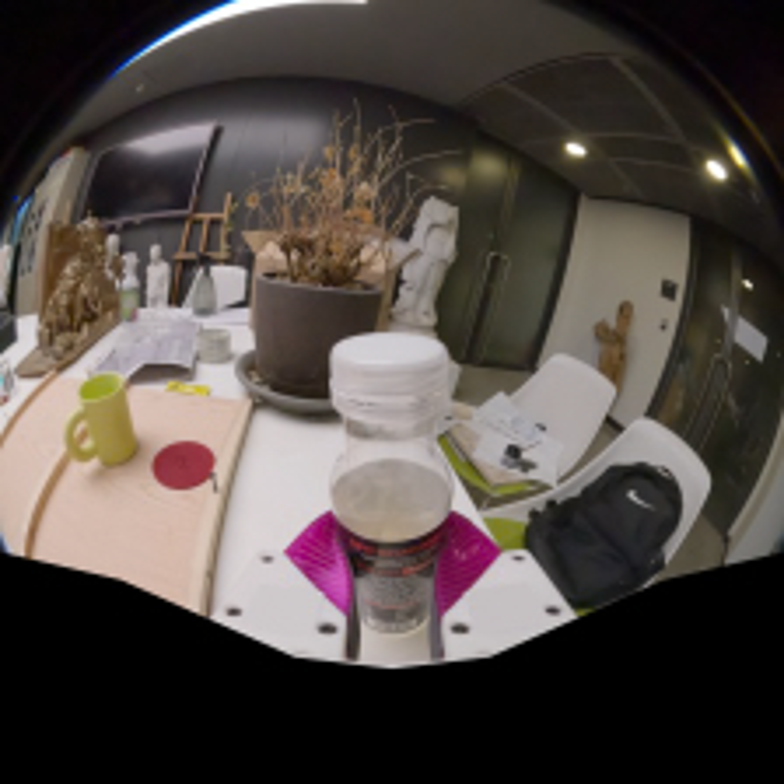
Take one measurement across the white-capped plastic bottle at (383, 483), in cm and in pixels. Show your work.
Actual span ~ 4.0 cm
Edges: (334, 483), (449, 483)
Span in pixels = 449 - 334 = 115 px
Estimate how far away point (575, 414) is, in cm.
102.7
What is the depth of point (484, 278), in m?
3.021
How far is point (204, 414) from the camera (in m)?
0.408
